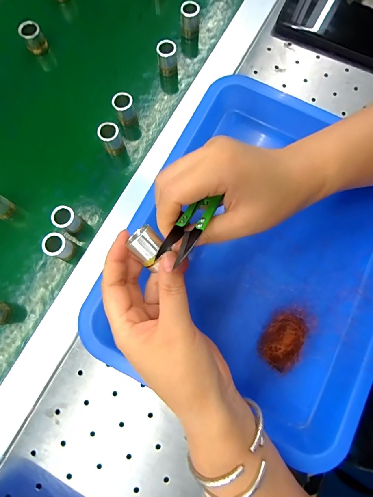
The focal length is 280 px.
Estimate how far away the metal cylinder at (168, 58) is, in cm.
34.1
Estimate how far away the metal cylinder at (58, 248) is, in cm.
29.1
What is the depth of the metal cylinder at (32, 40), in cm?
35.3
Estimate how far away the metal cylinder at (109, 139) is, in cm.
32.1
